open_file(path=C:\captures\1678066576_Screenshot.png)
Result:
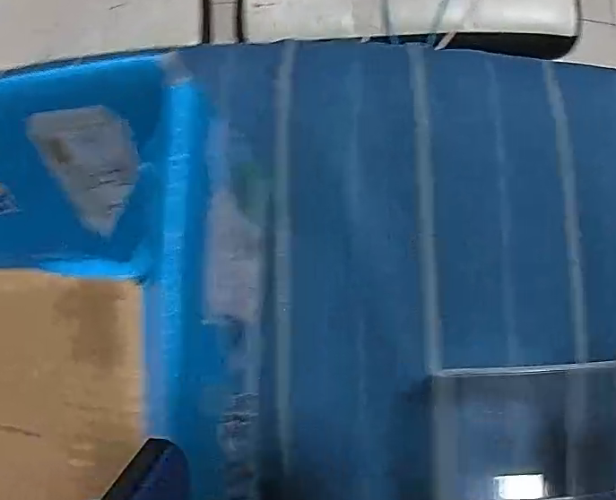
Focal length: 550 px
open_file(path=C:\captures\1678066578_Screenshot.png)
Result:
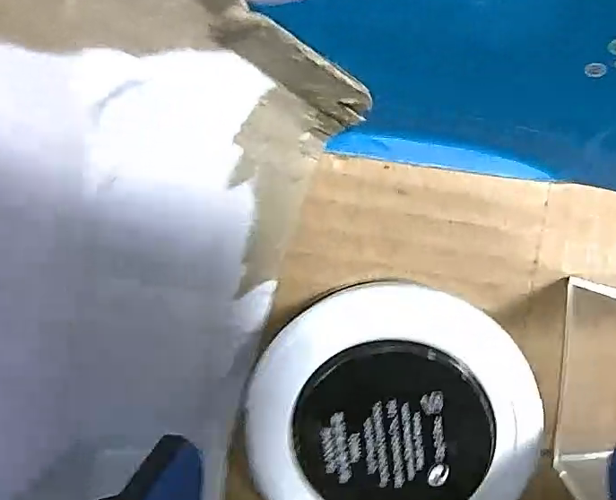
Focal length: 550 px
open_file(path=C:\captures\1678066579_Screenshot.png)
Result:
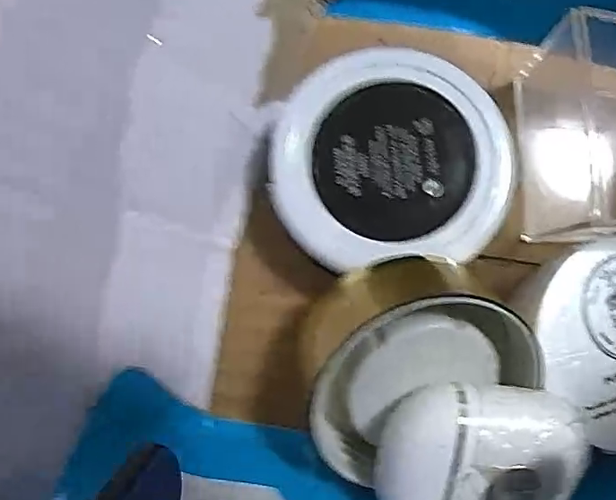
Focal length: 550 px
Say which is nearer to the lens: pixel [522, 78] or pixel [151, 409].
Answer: pixel [151, 409]
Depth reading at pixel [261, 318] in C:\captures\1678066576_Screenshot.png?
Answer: 9.9 inches
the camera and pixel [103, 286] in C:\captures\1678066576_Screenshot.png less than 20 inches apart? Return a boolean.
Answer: true
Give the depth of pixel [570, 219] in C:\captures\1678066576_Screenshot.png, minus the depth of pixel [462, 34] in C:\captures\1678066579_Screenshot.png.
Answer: 1.3 inches
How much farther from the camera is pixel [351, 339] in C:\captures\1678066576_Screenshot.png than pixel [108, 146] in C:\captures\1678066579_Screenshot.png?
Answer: 3.7 inches
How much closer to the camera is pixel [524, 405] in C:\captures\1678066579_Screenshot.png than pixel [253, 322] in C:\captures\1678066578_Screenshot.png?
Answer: 1.2 inches
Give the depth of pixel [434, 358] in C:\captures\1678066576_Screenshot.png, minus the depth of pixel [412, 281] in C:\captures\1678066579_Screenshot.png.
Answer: 3.1 inches
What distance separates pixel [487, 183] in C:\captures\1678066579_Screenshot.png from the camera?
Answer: 6.6 inches
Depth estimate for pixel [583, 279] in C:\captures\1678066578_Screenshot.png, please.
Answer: 6.1 inches
